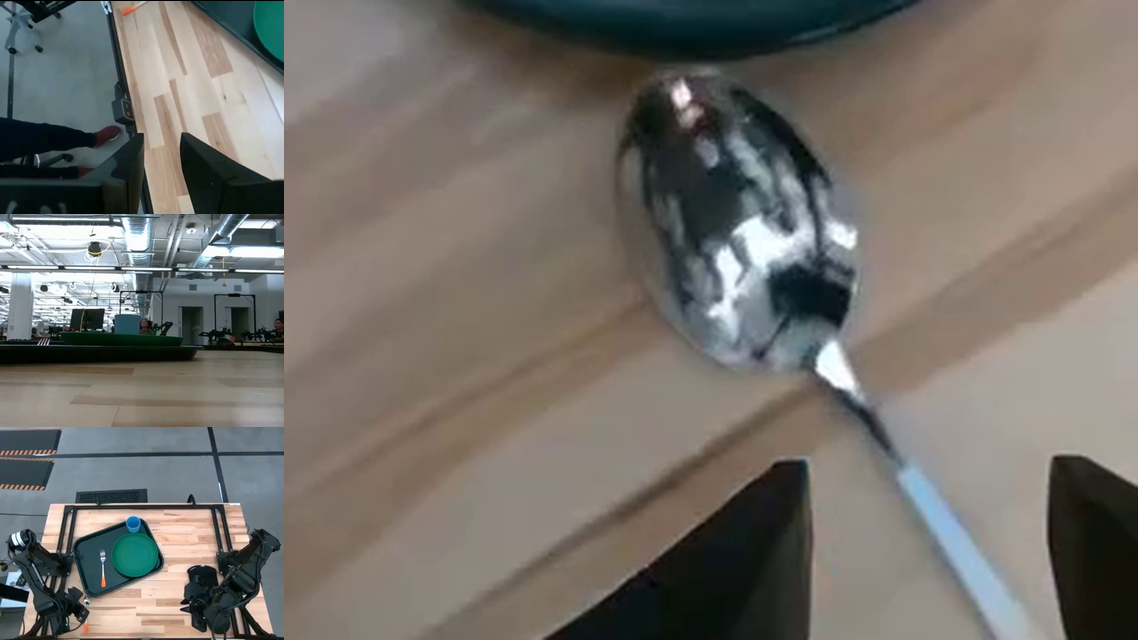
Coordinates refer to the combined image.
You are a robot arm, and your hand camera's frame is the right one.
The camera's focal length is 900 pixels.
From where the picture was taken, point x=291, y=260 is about 6 inches away.
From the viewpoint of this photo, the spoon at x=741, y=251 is 6 inches away.
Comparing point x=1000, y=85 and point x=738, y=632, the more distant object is point x=1000, y=85.
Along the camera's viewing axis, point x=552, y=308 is 6 inches out.
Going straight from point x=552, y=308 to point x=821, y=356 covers 2 inches.
